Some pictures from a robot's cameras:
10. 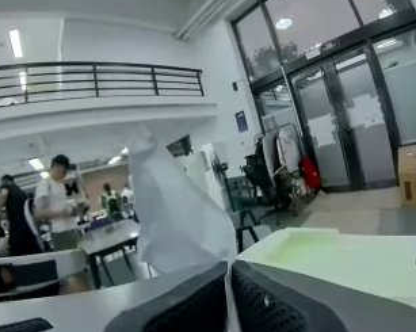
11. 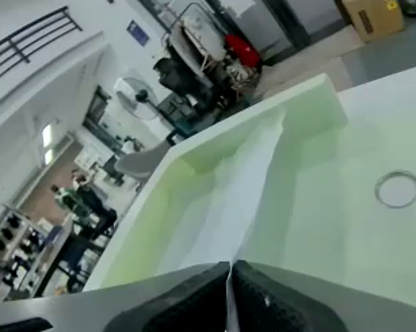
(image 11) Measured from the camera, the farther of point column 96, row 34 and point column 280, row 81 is point column 96, row 34.
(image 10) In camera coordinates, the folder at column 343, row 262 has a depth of 0.6 metres.
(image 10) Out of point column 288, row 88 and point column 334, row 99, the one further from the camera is point column 288, row 88.
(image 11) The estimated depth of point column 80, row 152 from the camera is 6.1 metres.
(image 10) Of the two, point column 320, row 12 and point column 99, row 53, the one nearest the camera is point column 320, row 12.
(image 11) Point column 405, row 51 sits 1.1 metres from the camera.
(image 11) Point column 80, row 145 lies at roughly 6.2 metres from the camera.
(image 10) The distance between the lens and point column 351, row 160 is 3.2 metres.
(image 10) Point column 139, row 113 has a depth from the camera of 4.0 metres.
